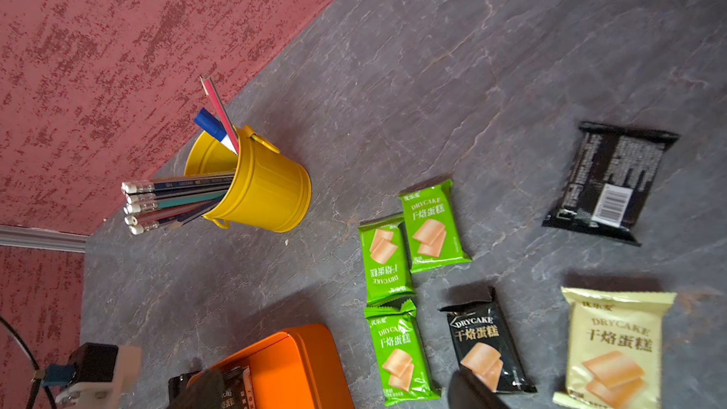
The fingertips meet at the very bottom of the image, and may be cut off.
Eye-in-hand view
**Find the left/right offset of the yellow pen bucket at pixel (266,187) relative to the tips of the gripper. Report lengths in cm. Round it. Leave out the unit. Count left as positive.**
7

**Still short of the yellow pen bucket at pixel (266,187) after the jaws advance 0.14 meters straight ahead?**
Yep

